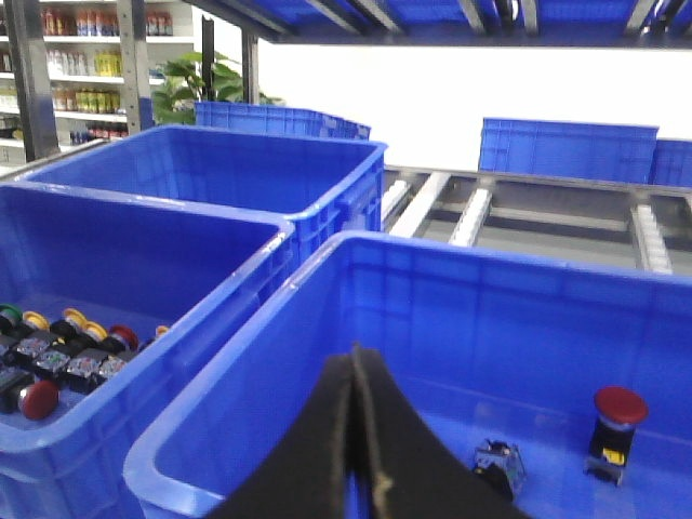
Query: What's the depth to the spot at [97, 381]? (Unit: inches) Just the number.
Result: 20.1
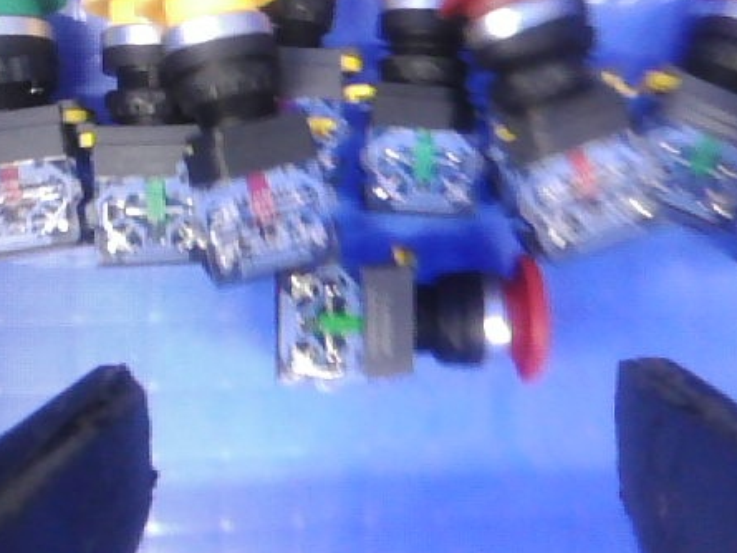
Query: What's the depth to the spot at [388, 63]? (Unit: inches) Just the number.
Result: 9.0
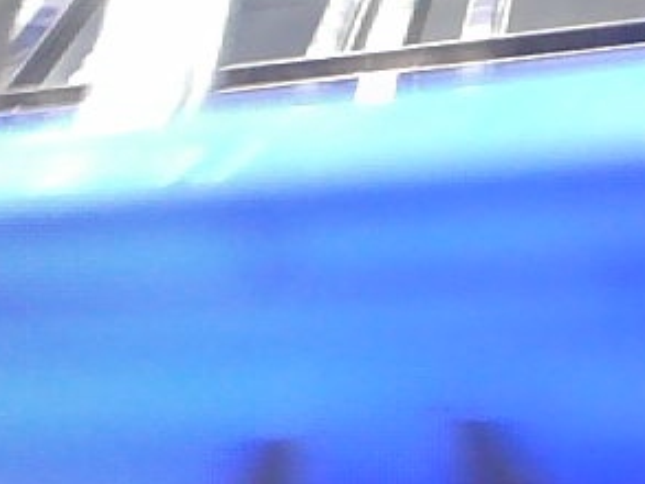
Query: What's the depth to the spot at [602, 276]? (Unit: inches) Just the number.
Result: 6.1
